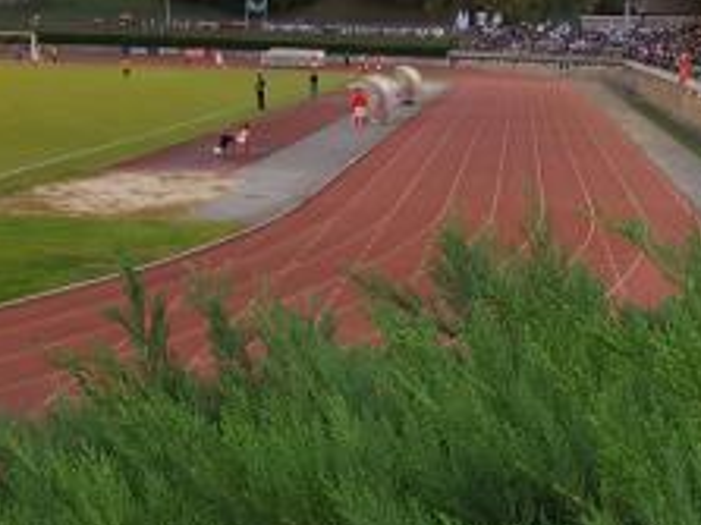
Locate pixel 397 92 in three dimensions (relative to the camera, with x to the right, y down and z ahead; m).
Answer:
(2.10, -7.37, 55.82)

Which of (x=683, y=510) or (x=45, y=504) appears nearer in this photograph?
(x=683, y=510)

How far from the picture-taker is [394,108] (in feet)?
184

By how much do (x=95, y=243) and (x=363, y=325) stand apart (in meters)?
9.52

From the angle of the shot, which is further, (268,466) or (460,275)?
(460,275)

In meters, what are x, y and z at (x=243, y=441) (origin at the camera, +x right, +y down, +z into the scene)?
(-0.34, 0.58, 4.20)

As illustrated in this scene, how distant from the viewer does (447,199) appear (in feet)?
113

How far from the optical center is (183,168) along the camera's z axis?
131ft

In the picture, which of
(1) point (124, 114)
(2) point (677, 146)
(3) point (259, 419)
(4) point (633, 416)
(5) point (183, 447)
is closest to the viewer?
(4) point (633, 416)

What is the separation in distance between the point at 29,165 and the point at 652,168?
19071 mm

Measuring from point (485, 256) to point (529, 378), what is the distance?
1.95 meters

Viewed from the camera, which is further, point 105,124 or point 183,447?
point 105,124

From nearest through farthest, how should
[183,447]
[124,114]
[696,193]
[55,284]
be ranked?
[183,447] < [55,284] < [696,193] < [124,114]

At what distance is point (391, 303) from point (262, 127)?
4582 centimetres

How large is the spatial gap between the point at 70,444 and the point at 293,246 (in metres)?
22.5

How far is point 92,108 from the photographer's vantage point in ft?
190

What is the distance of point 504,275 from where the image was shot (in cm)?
595

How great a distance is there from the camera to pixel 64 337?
67.4ft

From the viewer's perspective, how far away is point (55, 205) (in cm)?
3278

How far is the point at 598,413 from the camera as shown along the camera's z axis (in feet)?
11.0

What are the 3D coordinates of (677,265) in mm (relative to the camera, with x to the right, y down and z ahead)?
(1279, 12, 4911)

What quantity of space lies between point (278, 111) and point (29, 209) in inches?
1046

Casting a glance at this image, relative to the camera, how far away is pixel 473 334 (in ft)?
15.4
